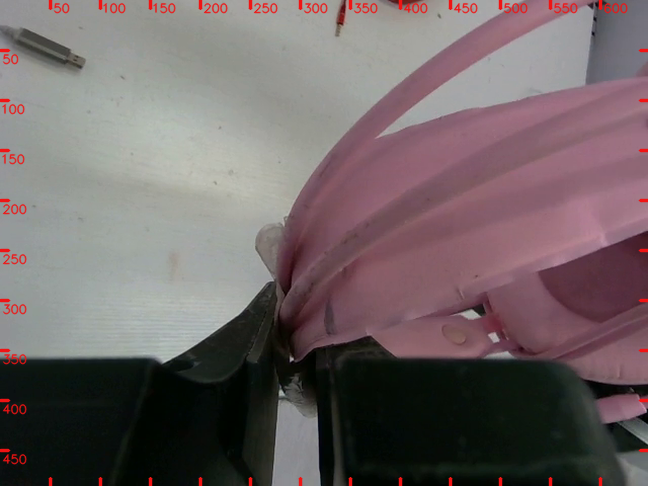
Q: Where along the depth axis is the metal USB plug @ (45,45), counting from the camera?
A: 31.4 centimeters
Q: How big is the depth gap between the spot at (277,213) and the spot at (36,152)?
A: 11.3 centimeters
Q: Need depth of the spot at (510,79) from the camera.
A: 62.8 centimeters
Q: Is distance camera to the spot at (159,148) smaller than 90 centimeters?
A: yes
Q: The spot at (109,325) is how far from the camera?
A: 36.0 centimeters
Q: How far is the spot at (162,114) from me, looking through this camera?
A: 37.2 centimeters
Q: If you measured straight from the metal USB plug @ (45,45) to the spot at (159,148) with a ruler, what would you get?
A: 11.3 centimeters
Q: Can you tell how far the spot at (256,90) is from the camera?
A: 41.7 centimeters
